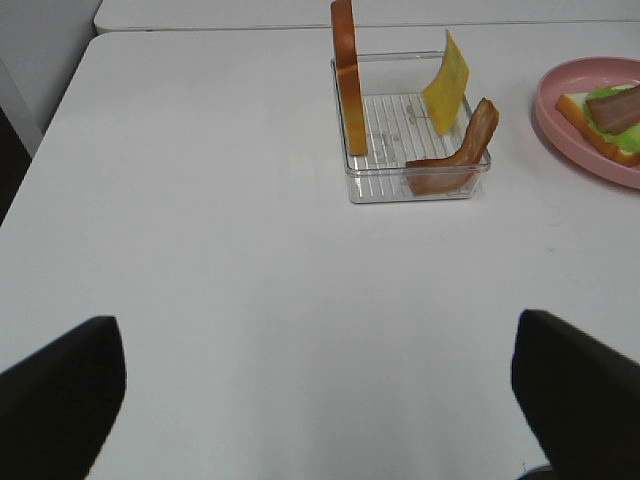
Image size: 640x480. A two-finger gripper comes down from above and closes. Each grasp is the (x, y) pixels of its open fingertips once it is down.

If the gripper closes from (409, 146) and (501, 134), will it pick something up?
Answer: Yes

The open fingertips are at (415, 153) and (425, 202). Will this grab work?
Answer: Yes

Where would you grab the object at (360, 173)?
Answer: [[407, 156], [420, 198]]

